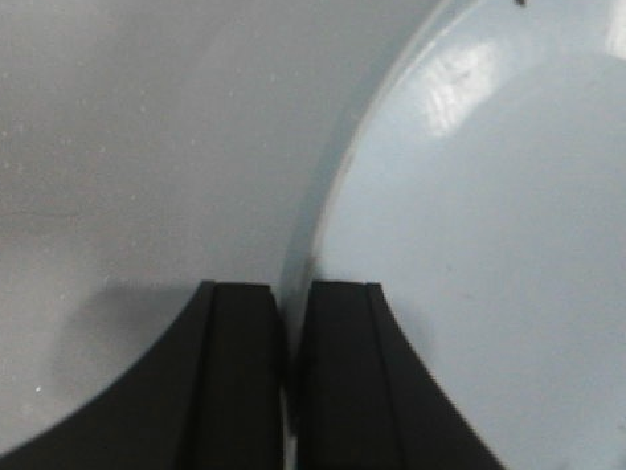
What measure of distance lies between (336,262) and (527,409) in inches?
3.02

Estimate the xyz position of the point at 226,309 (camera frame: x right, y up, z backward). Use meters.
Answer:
(-0.014, -0.012, -0.106)

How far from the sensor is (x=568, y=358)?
18.3 cm

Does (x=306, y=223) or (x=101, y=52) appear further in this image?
(x=306, y=223)

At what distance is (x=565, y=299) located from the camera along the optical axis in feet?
0.58

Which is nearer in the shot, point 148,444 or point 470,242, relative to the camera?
point 148,444

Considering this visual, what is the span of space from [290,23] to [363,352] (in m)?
0.09

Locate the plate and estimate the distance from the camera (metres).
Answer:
(526, 241), 0.164 metres

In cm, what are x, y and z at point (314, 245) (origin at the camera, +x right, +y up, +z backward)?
(0.0, -0.2, -14.0)

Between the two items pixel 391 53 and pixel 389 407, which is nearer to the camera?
pixel 389 407

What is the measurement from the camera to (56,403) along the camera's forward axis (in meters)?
0.15

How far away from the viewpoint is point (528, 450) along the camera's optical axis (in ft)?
0.60

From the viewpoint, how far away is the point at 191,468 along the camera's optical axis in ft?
0.24

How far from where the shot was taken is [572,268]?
17.3 cm

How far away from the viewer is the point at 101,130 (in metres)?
0.14

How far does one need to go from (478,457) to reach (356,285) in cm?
4.4

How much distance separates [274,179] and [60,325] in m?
0.06

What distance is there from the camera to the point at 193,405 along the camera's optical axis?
81 millimetres
